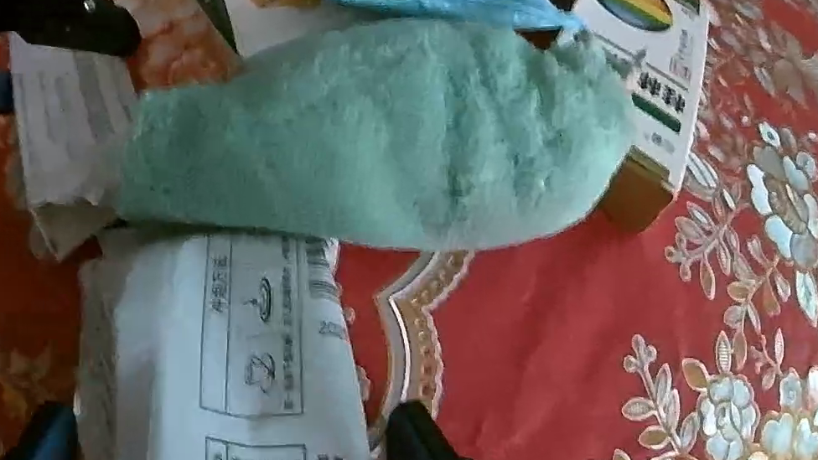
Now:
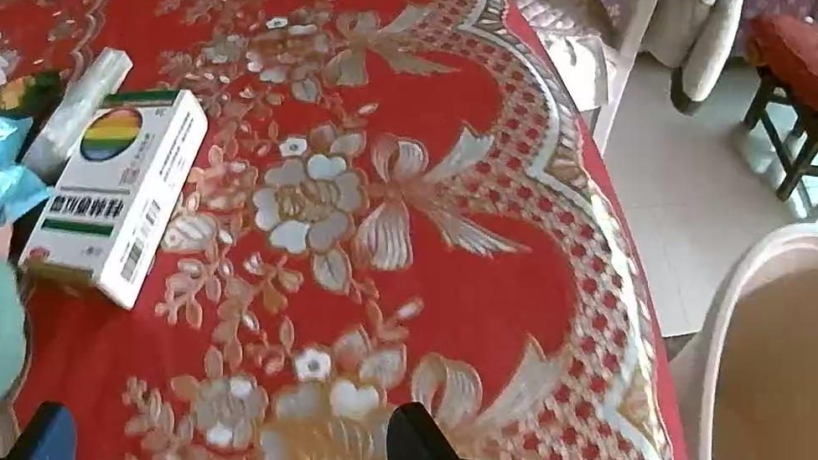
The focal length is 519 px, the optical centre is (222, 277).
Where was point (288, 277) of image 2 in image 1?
[780, 282]
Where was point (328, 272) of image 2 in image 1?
[804, 295]
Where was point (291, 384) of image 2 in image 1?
[776, 407]
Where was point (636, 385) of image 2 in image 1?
out of view
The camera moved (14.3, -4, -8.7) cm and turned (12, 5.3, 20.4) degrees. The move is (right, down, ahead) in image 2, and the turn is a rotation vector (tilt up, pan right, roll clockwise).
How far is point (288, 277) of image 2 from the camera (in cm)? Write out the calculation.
Same point in image 1: (780, 282)
Lens distortion: too large to triangulate
Estimated depth ≈ 20.2 cm
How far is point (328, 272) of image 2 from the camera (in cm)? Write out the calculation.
Same point in image 1: (804, 295)
Lens distortion: too large to triangulate
Estimated depth ≈ 19.7 cm
